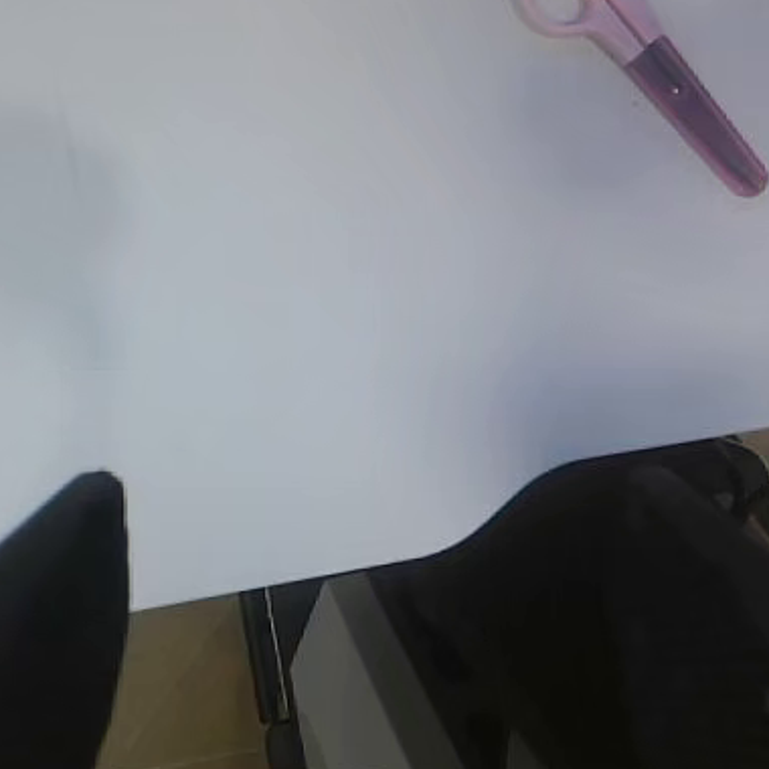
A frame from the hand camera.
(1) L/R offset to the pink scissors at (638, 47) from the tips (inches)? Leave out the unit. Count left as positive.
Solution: -4.0
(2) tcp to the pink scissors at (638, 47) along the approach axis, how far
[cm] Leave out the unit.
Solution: 27.8
